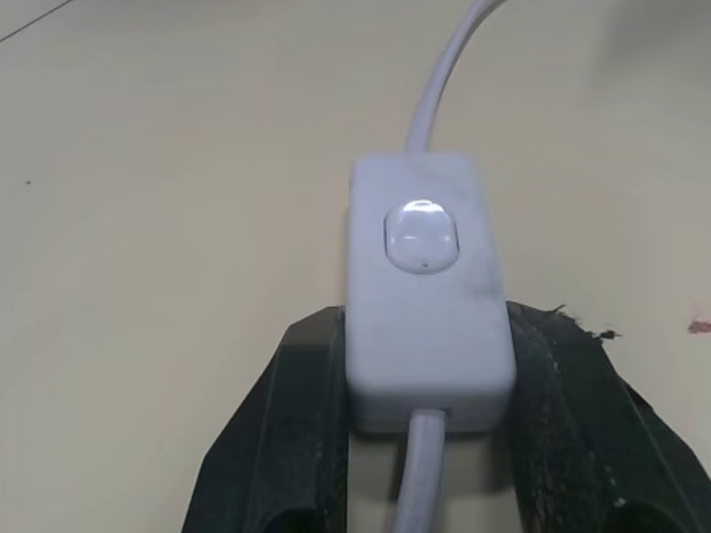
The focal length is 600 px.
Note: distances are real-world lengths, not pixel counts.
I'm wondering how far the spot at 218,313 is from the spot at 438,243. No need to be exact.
4cm
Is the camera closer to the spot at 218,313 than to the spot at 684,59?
yep
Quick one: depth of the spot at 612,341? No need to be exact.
9cm
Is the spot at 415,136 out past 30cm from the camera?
nope
